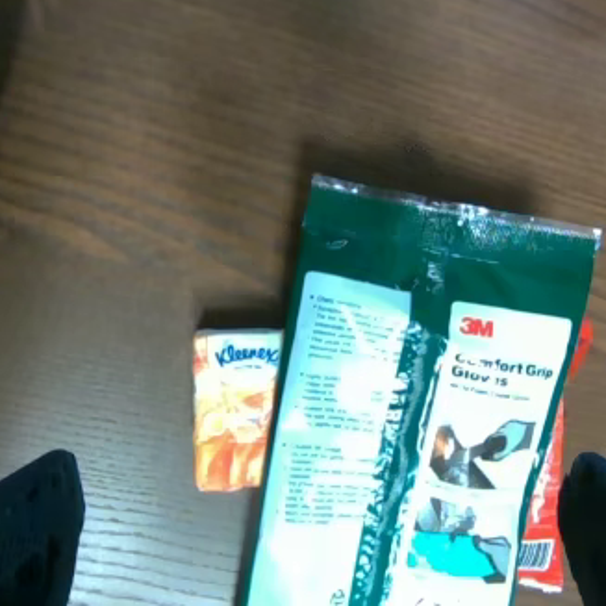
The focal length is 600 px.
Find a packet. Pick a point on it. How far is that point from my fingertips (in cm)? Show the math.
Where the fingertips would meet: pixel (309, 486), depth ≈ 9.5 cm
Packet: pixel (441, 291), depth ≈ 28.2 cm
Forward = object depth − fingertip depth = 28.2 − 9.5 = 18.7 cm
Right of the fingertips ≈ 6.0 cm
Down from the fingertips ≈ -2.5 cm
Straight-line distance = √(forward² + right² + down²) = √(18.7² + 6.0² + (-2.5)²) = 19.8 cm
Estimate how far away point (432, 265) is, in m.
0.282
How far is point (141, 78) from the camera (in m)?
0.312
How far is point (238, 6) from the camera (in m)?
0.324
